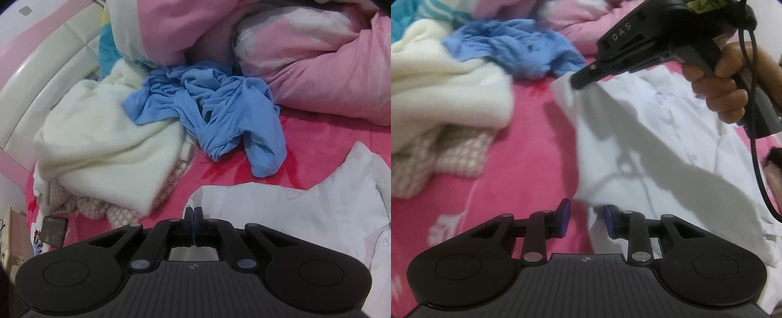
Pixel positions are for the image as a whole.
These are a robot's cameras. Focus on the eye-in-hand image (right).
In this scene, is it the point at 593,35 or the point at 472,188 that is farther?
the point at 593,35

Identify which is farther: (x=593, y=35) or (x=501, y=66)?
(x=593, y=35)

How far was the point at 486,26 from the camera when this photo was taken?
0.650 feet

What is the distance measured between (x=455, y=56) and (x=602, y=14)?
0.298 m

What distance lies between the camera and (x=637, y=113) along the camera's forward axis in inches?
10.59

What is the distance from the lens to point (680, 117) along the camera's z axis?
1.006 feet

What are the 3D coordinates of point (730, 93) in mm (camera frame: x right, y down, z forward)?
(133, -65, 122)

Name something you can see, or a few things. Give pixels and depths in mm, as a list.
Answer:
- pink-and-white knit (440, 161): 151 mm
- white button-up shirt (647, 152): 229 mm
- pink bedsheet (518, 159): 191 mm

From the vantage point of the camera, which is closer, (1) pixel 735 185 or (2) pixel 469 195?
(2) pixel 469 195

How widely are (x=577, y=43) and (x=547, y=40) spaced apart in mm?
82

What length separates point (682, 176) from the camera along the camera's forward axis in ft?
0.744

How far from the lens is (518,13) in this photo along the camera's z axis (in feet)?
0.696

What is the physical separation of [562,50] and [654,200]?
10.43 inches

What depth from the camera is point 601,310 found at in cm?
3.8

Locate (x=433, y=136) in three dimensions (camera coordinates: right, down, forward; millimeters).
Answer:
(-166, -28, 142)

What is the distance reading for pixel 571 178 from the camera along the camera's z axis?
0.194m

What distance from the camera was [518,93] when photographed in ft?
0.816

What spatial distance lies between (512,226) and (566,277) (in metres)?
0.049
